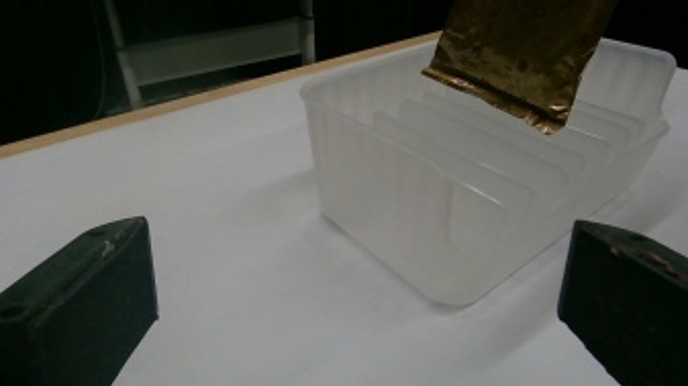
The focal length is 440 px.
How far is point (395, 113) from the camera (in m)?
0.331
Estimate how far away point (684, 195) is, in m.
0.330
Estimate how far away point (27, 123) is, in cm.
151.0
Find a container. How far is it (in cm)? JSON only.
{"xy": [409, 152], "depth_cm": 20.8}
